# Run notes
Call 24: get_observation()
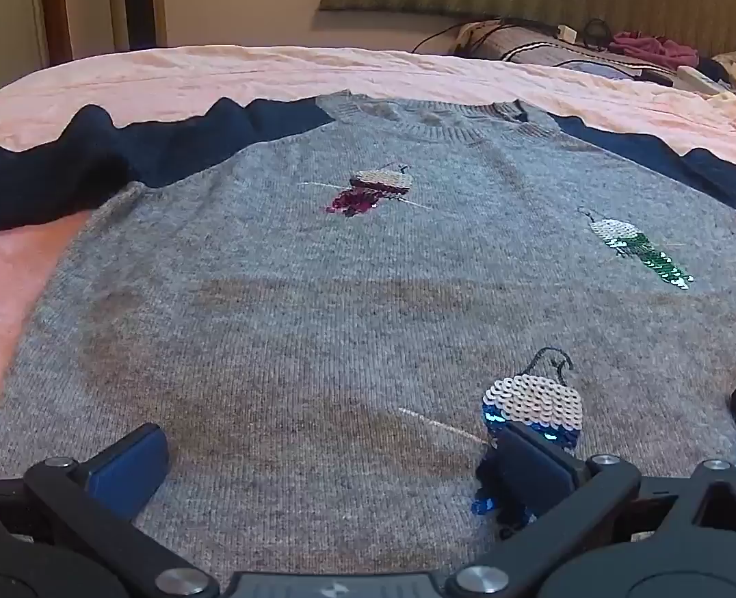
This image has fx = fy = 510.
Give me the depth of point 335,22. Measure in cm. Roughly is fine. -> Around 122 centimetres
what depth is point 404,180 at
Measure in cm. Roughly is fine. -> Around 29 centimetres
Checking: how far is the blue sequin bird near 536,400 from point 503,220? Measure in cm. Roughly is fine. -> Around 12 centimetres
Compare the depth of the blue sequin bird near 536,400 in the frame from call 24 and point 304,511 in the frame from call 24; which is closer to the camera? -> Point 304,511 in the frame from call 24
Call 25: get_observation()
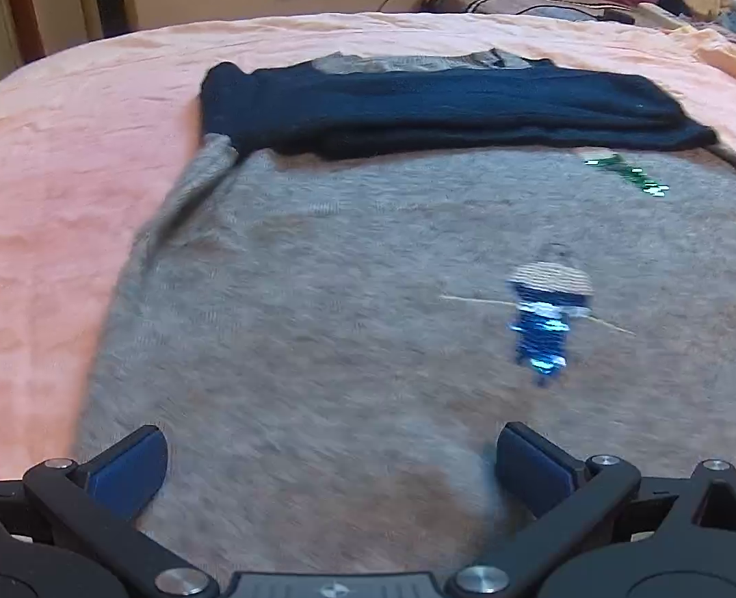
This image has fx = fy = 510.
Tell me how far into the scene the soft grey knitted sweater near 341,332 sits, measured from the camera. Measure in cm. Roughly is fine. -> Around 18 centimetres
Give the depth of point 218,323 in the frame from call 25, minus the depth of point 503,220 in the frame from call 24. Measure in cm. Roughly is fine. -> -7 centimetres
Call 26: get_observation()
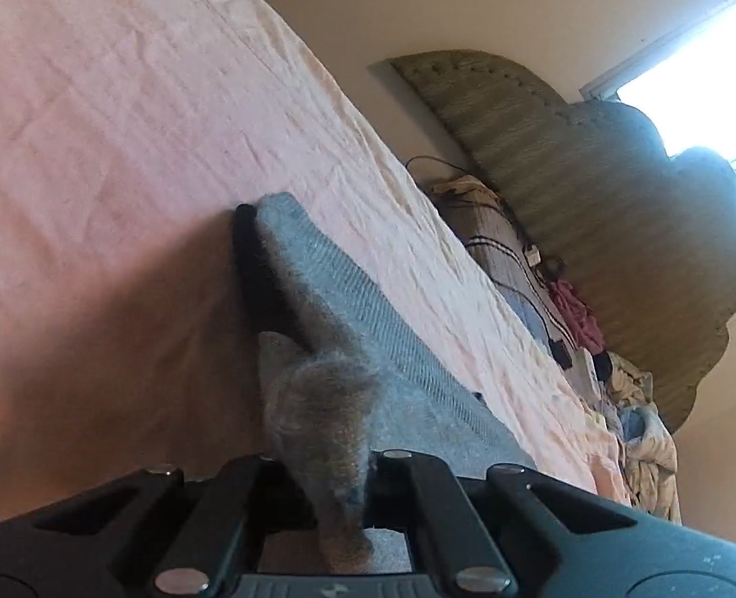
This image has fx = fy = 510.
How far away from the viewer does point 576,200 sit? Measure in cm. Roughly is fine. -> Around 144 centimetres
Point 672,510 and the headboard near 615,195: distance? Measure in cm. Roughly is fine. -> Around 103 centimetres
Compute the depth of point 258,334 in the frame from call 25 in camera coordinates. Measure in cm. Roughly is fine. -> Around 18 centimetres
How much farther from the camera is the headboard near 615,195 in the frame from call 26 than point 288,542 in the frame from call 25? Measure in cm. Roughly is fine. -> 130 centimetres
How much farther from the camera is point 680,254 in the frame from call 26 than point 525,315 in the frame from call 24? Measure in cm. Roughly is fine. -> 134 centimetres
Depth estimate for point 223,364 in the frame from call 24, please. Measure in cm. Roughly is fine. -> Around 16 centimetres
